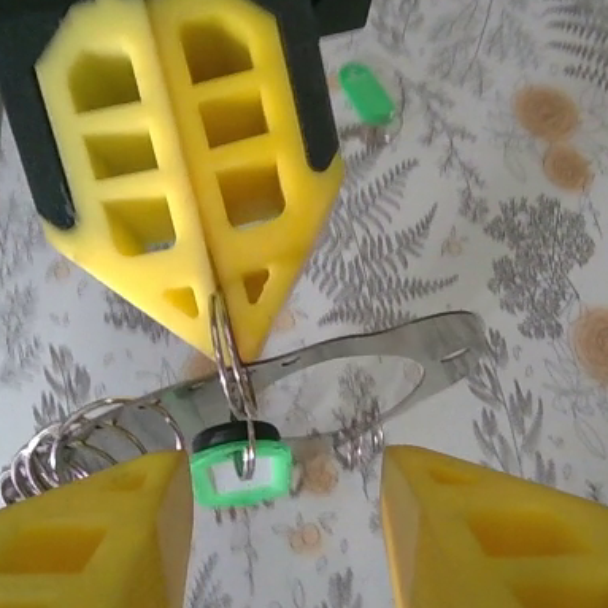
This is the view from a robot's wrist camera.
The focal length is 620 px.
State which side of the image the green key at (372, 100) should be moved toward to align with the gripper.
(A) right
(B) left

(B) left

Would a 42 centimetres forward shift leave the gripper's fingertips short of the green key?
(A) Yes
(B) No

(B) No

